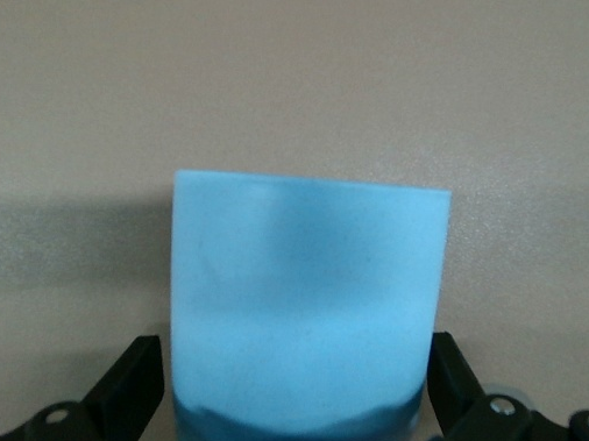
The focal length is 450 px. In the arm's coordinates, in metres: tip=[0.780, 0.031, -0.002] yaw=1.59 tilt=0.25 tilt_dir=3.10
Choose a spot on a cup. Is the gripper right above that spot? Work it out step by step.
Cup: at (305, 278)
Spot straight below the gripper: (295, 342)
Error right in the picture ≈ 0.005 m
Error up in the picture ≈ 0.028 m
Picture right, in the arm's axes = (cos(yaw), sin(yaw)) = (cos(1.59), sin(1.59)) = (-0.019, 1.000)
Picture up, in the arm's axes = (-sin(yaw), cos(yaw)) = (-1.000, -0.019)
Move = error right × picture right + error up × picture up = 0.005 × (-0.019, 1.000) + 0.028 × (-1.000, -0.019) = (-0.028, 0.004) m
Goal = tip + move = (0.780, 0.031) + (-0.028, 0.004) = (0.752, 0.035) m
Distance to move = √((-0.028)² + 0.004²) = 0.028 m
Lined up (within 0.02 m)? 0.028 ≥ 0.02, so no
